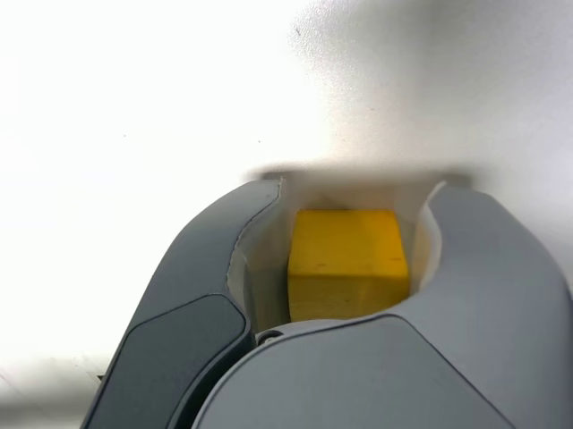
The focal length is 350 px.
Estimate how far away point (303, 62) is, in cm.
11.5
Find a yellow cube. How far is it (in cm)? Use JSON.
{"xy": [347, 263], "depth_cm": 11.6}
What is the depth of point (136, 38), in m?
0.117
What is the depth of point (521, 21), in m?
0.102
